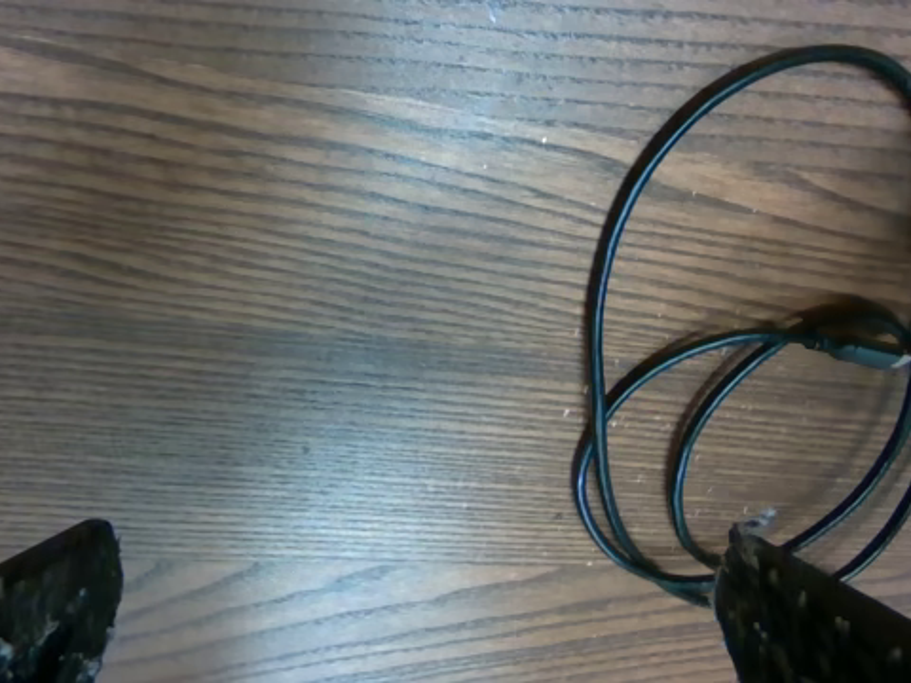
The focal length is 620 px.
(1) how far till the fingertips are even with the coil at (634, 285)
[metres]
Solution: 0.125
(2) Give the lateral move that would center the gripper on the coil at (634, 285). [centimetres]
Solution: 7.1 to the right
